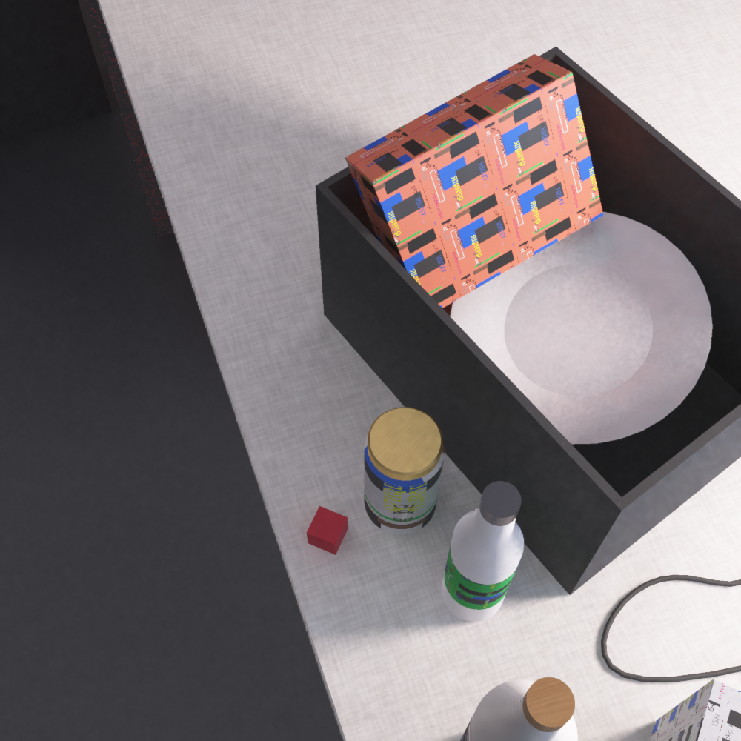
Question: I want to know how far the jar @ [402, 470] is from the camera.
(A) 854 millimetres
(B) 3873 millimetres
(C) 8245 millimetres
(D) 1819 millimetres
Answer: (A) 854 millimetres

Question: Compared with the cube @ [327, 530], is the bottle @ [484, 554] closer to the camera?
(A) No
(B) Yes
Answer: (B) Yes

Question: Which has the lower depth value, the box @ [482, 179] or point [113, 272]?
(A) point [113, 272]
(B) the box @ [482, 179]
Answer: (B) the box @ [482, 179]

